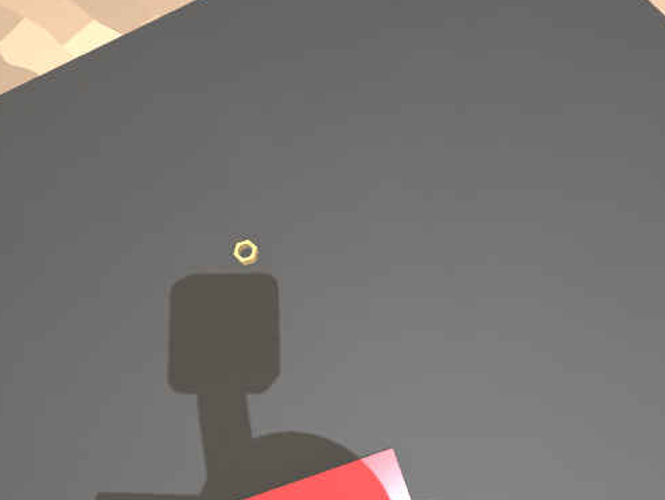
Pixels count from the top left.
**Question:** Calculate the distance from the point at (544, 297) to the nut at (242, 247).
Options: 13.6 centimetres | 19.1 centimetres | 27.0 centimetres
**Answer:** 13.6 centimetres

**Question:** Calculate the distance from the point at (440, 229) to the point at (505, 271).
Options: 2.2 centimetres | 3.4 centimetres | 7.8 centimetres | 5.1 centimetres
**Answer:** 3.4 centimetres

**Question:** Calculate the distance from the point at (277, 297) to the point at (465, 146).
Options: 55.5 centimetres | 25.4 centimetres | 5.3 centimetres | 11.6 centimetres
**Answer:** 11.6 centimetres

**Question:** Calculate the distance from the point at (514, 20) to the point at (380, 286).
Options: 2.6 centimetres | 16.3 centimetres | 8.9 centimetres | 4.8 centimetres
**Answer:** 16.3 centimetres

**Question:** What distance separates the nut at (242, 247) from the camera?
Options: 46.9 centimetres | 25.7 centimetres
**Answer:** 25.7 centimetres

